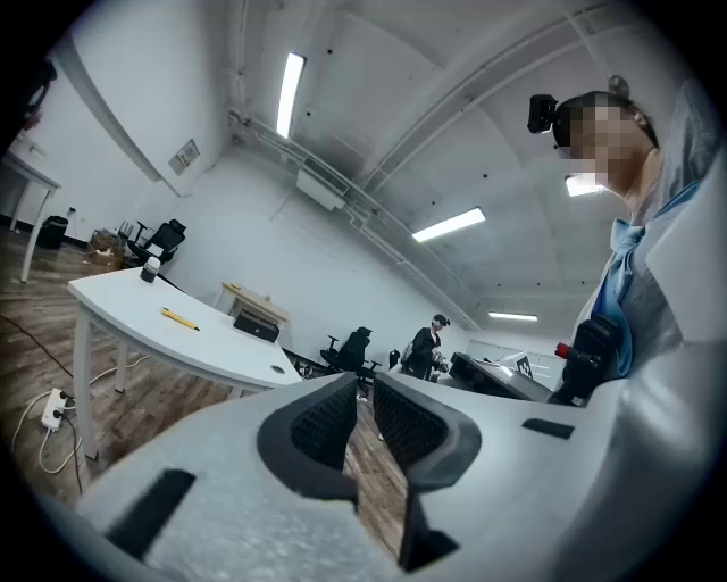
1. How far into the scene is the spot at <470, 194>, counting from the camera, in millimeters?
Roughly 2303 mm.
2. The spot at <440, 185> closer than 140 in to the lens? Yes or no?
Yes.
